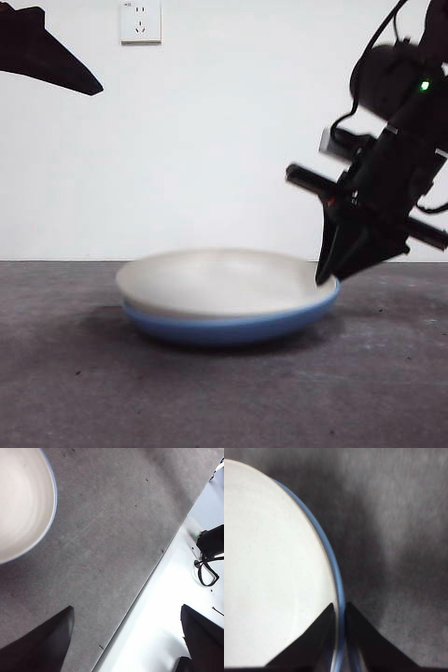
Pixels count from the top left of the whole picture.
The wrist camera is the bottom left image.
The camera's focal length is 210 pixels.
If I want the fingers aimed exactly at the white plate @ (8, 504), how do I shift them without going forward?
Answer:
15.6 centimeters to the left / 4.3 centimeters up
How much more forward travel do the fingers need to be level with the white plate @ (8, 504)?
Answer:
about 17.7 centimeters
